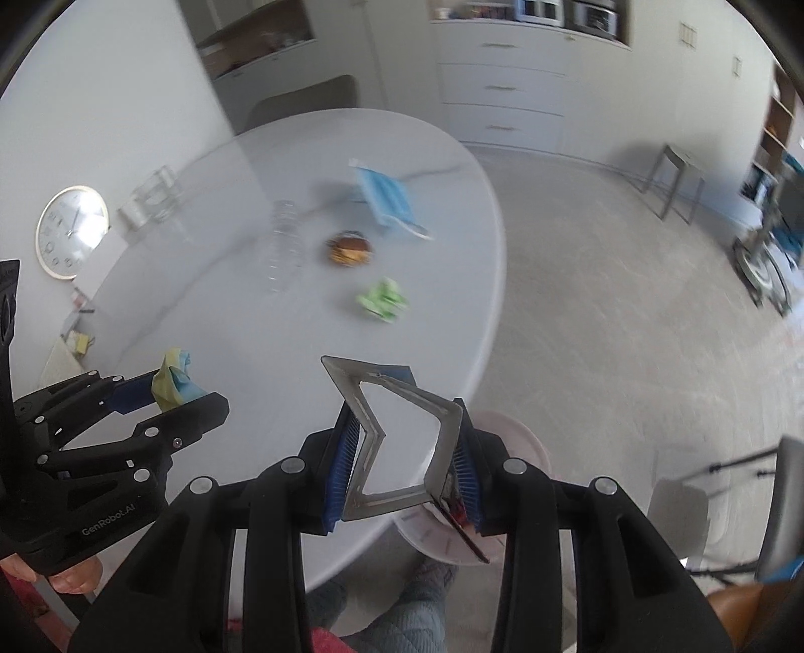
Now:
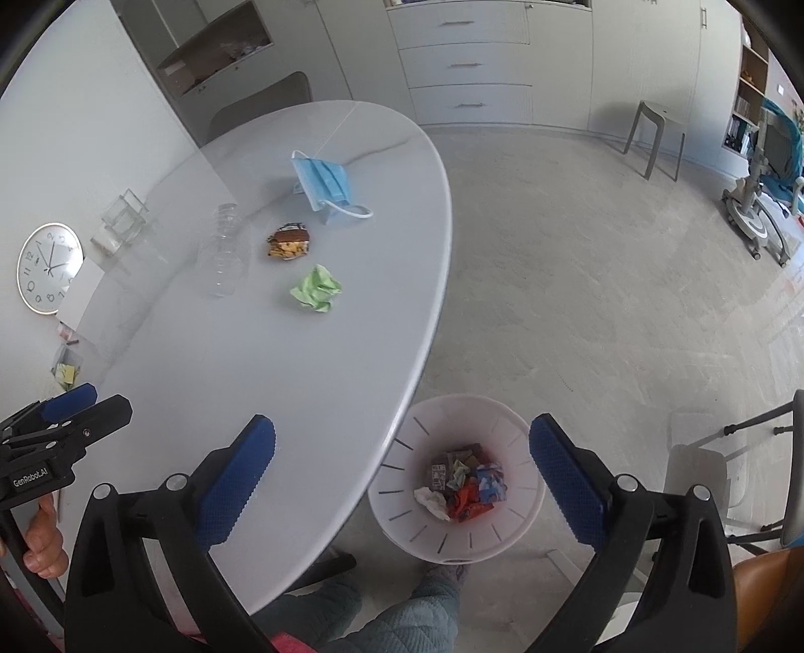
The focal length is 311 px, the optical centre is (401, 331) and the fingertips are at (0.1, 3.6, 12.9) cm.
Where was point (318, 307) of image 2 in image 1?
[384, 317]
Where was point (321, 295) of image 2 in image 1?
[387, 306]
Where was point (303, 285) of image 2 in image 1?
[371, 294]
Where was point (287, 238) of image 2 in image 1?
[350, 246]
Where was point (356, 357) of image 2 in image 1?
[418, 368]
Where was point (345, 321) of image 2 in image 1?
[410, 334]
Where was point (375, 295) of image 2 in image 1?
[437, 314]
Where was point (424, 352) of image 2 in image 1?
[477, 373]
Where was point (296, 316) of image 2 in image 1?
[359, 322]
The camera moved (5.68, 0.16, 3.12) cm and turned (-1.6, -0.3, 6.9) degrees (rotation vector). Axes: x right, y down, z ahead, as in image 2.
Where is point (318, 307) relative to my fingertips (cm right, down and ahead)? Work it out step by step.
In image 1: (384, 317)
Lens distortion: small
With the camera's turn undone = (384, 317) rotated by (1.6, 0.3, -6.9) degrees = (384, 310)
Parallax in x = 384 - 318 = 66 px
Pixels from centre = 384 - 401 = -17 px
Depth = (focal length · move right - pixels from centre · move ahead) / parallax = (311 · 5.68 - (-17) · 3.12) / 66 = (1766.48 - (-53.04)) / 66 = 1819.52 / 66 = 27.6 cm
Right of the camera ≈ -7.5 cm
Down from the camera ≈ -2.2 cm
Offset = (right, down, depth) - fingertips = (-7.5, -2.2, 27.6) - (0.1, 3.6, 12.9) = (-7.6, -5.8, 14.7) cm
Between the fingers? no
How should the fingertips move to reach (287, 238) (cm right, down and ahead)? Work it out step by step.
In image 1: (350, 246)
Lens distortion: too large to triangulate
Estimated depth ≈ 31.6 cm
Right of the camera ≈ -12.5 cm
Down from the camera ≈ -10.2 cm
Offset = (right, down, depth) - fingertips = (-12.5, -10.2, 31.6) - (0.1, 3.6, 12.9) = (-12.6, -13.8, 18.7) cm
Between the fingers? no
